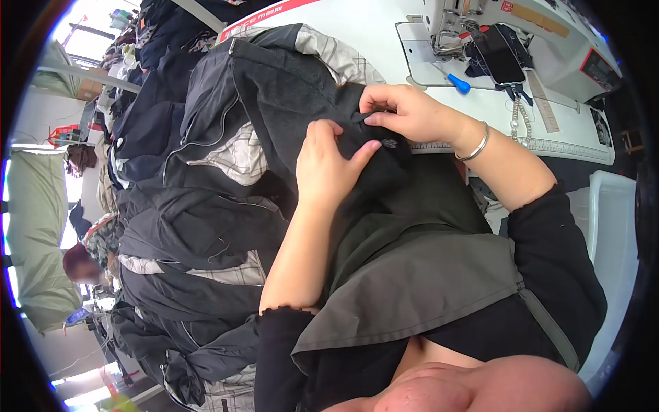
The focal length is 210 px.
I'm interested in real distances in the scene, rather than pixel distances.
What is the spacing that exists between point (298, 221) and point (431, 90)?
0.317 meters

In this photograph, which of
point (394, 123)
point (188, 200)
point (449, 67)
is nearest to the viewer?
point (394, 123)

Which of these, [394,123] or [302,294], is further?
[302,294]

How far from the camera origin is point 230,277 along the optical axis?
1.344 ft

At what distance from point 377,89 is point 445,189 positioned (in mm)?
258

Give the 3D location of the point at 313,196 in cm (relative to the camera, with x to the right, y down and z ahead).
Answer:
(-1.9, -2.0, 27.5)

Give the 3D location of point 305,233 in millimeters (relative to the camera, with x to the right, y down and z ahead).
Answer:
(-32, 31, 288)

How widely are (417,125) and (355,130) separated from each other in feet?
0.286

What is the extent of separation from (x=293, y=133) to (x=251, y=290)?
1.063ft

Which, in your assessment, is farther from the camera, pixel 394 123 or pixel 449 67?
pixel 449 67

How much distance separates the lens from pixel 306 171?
0.275 metres

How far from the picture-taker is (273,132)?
1.024 ft

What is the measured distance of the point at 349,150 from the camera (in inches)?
11.79

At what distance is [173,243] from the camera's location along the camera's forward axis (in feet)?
1.152

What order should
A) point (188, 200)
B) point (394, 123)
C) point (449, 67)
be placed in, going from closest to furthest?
1. point (394, 123)
2. point (449, 67)
3. point (188, 200)

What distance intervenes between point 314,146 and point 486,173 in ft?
0.779

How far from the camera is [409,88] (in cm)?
19.8

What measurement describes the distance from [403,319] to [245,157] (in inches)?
14.34

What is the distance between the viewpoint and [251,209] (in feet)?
1.603

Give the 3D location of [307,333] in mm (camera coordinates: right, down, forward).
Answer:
(-22, 135, 207)

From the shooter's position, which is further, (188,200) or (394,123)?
(188,200)

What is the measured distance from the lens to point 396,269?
0.235 m

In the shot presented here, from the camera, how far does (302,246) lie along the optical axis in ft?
0.961
